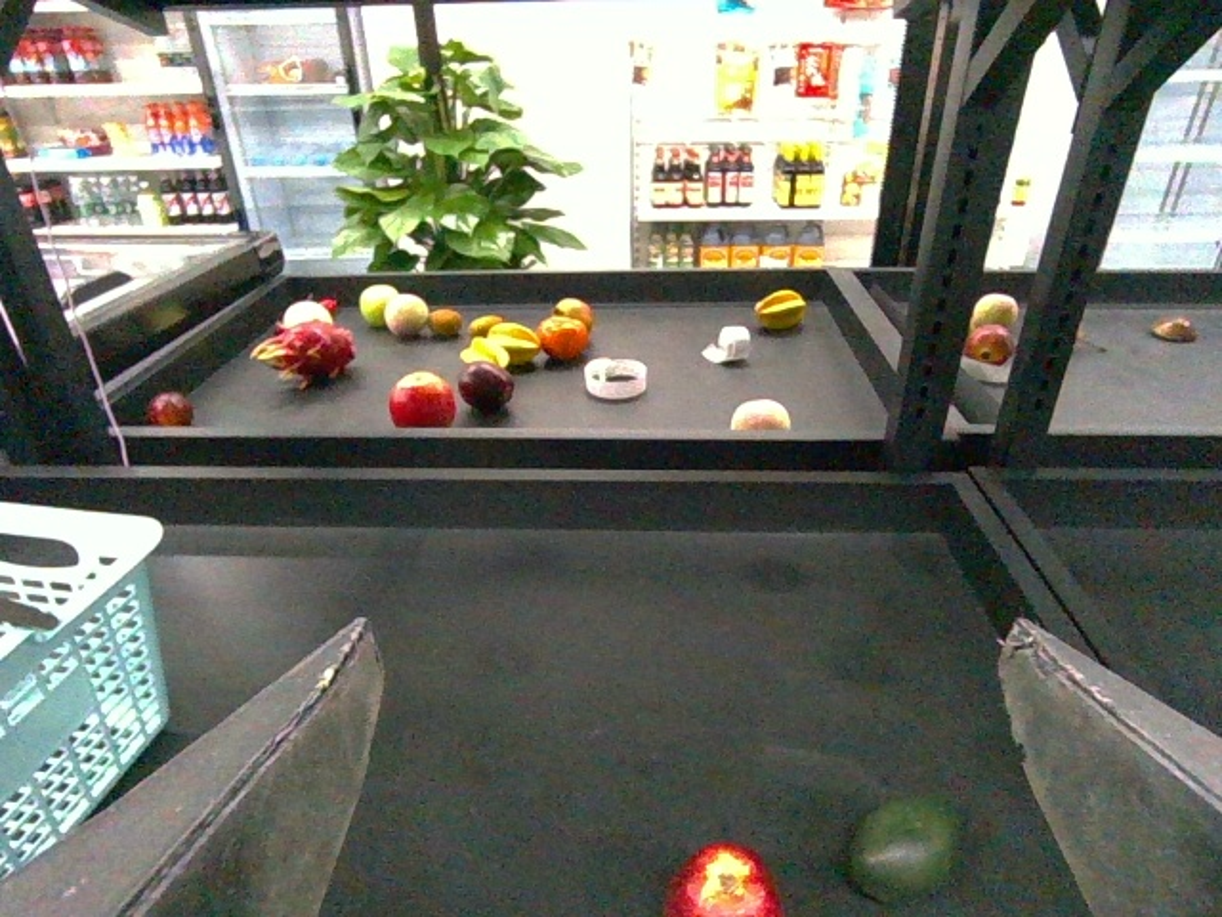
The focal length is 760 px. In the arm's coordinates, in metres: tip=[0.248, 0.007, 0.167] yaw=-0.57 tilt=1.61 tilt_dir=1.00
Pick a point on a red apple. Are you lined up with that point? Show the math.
Red apple: at (720, 881)
Spot straight below the gripper: below the image
Offset right in the image ~ 0.046 m
Offset up in the image ~ 0.208 m
Image right, in the arm's axes = (cos(yaw), sin(yaw)) = (cos(-0.57), sin(-0.57)) = (0.842, -0.540)
Image up, in the arm's axes = (-sin(yaw), cos(yaw)) = (0.540, 0.842)
Move = offset right * image right + offset up * image up = 0.046 * (0.842, -0.540) + 0.208 * (0.540, 0.842) = (0.151, 0.150) m
Goal = tip + move = (0.248, 0.007) + (0.151, 0.150) = (0.399, 0.157) m
Length of the move = sqrt(0.151**2 + 0.150**2) = 0.213 m
Lined up (within 0.02 m)? 0.213 >= 0.02, so no
